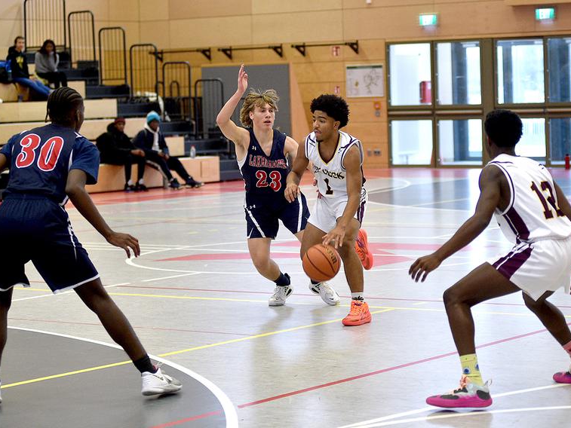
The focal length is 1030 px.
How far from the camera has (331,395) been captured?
5378mm

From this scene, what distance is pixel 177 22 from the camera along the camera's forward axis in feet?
96.4

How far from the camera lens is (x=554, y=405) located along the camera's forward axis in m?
5.00

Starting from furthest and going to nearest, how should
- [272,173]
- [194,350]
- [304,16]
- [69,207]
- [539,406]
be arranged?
1. [304,16]
2. [69,207]
3. [272,173]
4. [194,350]
5. [539,406]

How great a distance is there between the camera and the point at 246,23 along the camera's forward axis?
28.5 meters

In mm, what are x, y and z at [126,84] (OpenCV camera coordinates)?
(-4124, -3372, 26742)

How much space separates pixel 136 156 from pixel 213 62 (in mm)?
7688

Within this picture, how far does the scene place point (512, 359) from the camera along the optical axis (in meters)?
6.02

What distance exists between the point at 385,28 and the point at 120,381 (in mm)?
22023

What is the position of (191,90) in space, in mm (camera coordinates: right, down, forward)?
(-2642, -3484, 29140)

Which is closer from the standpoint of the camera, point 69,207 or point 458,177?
point 69,207

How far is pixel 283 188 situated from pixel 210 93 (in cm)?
1996

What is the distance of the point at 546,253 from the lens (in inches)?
203

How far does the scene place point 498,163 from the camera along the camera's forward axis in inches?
206

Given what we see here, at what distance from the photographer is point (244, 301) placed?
8.50 m

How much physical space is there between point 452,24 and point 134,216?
1254cm

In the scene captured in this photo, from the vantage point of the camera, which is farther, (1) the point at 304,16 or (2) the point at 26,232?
(1) the point at 304,16

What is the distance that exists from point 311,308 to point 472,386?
3.21 m

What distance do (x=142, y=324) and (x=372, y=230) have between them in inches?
244

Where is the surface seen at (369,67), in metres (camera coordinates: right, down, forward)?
(2.20, -3.85, 27.05)

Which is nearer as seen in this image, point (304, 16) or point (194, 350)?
point (194, 350)

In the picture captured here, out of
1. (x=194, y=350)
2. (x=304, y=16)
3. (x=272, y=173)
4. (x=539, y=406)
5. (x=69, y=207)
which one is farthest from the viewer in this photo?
(x=304, y=16)

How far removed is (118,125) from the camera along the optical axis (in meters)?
21.8
